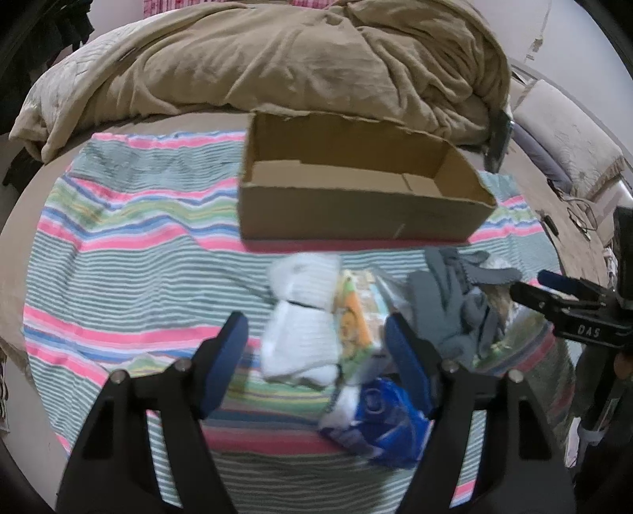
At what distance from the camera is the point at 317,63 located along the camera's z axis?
0.339 m

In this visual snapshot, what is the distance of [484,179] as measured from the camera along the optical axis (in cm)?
37.4

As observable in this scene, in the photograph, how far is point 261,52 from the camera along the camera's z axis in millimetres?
309

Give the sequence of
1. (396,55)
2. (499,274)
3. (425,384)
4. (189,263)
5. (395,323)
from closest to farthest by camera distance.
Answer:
(425,384) < (395,323) < (189,263) < (499,274) < (396,55)

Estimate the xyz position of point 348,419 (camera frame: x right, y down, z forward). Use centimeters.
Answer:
(2.0, 9.8, 12.0)

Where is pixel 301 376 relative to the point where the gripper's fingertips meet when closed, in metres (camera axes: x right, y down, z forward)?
(-0.007, 0.037, 0.002)

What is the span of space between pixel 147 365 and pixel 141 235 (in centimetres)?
13.2

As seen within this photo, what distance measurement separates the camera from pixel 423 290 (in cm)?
15.7

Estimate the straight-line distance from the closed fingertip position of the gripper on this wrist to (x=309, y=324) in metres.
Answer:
0.014

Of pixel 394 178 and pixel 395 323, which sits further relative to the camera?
pixel 394 178

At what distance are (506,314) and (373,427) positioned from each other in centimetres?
18.2

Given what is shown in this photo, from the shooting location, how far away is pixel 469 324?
0.497 ft

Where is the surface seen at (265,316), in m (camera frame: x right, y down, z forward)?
(-0.036, 0.044, 0.171)

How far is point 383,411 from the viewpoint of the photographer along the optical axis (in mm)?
127

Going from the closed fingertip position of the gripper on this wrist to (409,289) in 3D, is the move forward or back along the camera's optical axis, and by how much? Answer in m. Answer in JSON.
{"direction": "forward", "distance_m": 0.029}

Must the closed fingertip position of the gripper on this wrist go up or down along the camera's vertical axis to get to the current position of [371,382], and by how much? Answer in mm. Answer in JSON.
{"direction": "down", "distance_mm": 50}

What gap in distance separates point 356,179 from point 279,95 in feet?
0.838

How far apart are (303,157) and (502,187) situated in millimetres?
415

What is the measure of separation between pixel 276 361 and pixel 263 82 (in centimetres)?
43.7

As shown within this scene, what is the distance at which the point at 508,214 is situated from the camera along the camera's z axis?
306mm

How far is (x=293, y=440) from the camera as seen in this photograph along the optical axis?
10.9 cm

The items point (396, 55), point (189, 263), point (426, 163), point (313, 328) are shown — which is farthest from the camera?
point (396, 55)

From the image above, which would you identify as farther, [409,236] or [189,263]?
[409,236]

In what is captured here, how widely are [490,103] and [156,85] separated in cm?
79.7

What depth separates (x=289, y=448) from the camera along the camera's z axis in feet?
0.345

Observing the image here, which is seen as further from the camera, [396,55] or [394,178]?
[396,55]

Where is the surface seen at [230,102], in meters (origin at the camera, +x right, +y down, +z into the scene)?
(-0.159, -0.289, 0.371)
